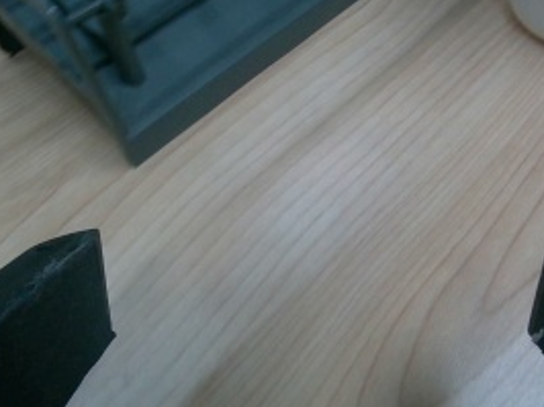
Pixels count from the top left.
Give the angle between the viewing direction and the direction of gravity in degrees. around 33 deg
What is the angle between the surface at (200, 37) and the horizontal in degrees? around 18 deg
